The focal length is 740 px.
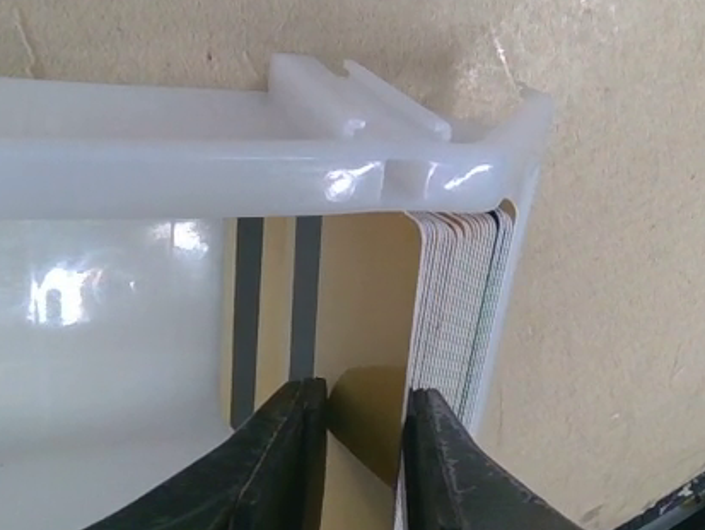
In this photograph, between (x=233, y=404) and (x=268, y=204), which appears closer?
(x=268, y=204)

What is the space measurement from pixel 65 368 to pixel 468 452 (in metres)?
0.129

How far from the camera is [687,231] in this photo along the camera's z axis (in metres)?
0.238

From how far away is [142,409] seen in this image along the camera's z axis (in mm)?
205

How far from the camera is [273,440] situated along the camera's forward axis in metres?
0.108

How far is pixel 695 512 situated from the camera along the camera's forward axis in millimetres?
314

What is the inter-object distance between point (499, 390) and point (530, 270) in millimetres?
45

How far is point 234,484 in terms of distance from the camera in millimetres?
91

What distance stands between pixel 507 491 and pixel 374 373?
0.151 ft

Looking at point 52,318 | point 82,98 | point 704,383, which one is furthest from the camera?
point 704,383

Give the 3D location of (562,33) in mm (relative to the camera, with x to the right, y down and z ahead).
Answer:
(57, -62, 194)

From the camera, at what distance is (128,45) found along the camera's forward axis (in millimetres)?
166

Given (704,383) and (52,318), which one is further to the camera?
(704,383)

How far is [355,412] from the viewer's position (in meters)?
0.137

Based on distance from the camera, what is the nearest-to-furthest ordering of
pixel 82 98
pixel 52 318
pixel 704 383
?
pixel 82 98 < pixel 52 318 < pixel 704 383

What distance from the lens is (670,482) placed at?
0.298m

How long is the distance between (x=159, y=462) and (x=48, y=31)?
11.7cm

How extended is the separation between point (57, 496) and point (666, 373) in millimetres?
209

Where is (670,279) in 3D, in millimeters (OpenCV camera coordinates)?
(110, 5, 246)

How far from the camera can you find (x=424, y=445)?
108 mm

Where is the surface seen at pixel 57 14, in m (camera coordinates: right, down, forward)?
(-0.062, -0.053, 0.160)

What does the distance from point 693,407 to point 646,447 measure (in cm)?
2.5

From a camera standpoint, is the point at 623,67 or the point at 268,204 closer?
the point at 268,204
